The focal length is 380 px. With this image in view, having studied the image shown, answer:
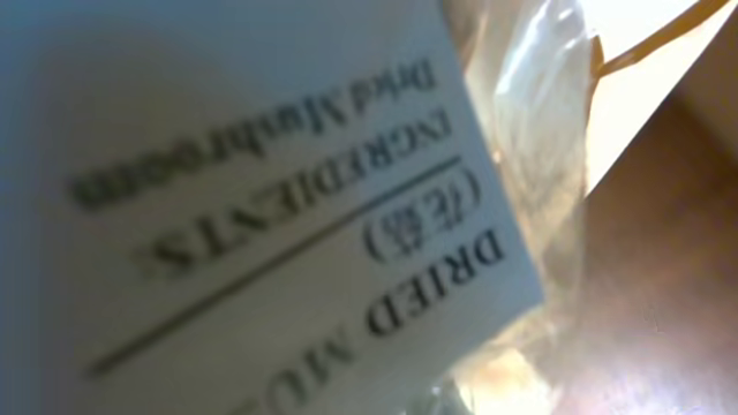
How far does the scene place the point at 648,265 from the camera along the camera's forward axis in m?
0.359

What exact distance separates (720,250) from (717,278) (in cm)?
2.7

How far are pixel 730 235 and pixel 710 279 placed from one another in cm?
4.7

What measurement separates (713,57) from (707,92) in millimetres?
37

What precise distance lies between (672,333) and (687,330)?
0.043ft

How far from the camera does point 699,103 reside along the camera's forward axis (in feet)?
1.209

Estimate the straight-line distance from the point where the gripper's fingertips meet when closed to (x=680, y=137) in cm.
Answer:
44.3

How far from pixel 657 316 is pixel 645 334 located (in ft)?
0.070

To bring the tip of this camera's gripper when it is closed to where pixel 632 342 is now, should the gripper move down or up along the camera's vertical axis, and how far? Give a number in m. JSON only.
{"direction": "down", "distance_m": 0.094}

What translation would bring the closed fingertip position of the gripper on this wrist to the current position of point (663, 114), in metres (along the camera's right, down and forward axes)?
(0.312, -0.130, 0.292)

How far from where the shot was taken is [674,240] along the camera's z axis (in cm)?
36.1

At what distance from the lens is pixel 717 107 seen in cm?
35.4

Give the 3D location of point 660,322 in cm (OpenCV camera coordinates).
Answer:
(27.7, 10.9, 34.8)

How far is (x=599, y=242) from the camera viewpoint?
0.371 metres

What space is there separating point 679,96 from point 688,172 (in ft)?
0.263

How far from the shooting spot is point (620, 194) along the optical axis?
0.377 m

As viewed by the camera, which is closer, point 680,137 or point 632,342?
point 632,342

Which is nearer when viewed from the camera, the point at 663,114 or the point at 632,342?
the point at 632,342

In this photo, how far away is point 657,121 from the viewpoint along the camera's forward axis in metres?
0.386

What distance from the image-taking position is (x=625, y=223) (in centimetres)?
37.1

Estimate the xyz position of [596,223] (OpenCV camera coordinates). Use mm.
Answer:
(233, 17, 375)

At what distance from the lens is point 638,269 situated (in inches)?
14.18

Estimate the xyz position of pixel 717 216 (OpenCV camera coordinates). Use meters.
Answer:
(0.341, 0.010, 0.359)
